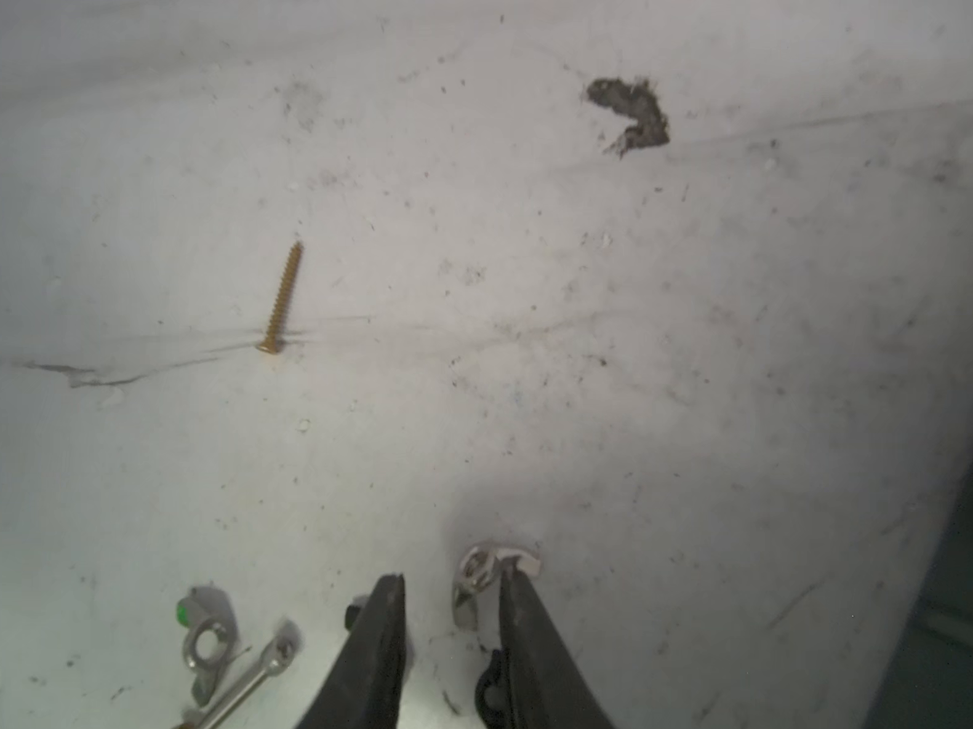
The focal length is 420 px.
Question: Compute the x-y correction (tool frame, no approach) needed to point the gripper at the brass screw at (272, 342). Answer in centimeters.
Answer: left by 5.7, up by 2.8

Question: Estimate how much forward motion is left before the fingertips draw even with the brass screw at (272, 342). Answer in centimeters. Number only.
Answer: 6.7

